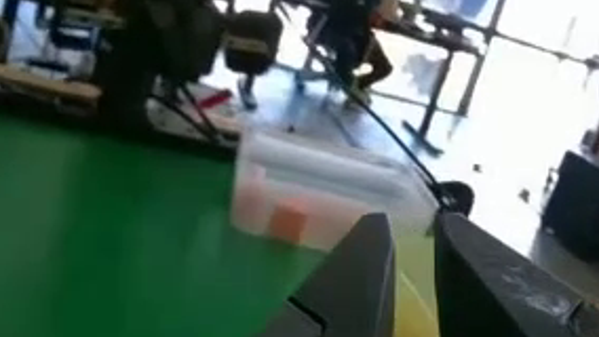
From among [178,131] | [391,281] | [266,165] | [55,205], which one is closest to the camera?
[391,281]

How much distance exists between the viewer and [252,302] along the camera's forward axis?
20.02 inches

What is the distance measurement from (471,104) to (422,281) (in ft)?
14.77

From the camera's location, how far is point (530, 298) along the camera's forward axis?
0.07 metres

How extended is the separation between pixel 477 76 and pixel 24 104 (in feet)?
14.46

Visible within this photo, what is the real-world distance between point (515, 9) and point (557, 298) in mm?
5005

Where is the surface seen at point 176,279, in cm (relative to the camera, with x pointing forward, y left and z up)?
(51.2, 8.8, -8.0)

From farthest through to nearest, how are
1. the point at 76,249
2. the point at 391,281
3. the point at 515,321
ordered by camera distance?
the point at 76,249 > the point at 391,281 > the point at 515,321

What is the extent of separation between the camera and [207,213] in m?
0.64

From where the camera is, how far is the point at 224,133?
2.642ft

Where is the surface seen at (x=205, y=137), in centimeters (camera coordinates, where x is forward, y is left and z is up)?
(78.6, 10.3, 3.5)

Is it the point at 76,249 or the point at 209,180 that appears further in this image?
the point at 209,180

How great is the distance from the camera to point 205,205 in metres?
0.66

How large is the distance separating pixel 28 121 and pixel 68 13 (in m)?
0.22

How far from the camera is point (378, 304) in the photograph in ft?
0.25

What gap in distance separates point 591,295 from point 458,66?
210.5 centimetres

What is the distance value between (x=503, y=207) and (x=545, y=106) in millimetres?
1223

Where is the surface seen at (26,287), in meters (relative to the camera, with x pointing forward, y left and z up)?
(0.449, 0.169, -0.074)

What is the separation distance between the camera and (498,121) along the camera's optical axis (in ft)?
16.06

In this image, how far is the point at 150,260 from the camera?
52.5cm

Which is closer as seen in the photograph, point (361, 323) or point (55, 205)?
point (361, 323)

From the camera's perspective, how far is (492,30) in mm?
4737

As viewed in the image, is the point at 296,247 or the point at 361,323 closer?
the point at 361,323
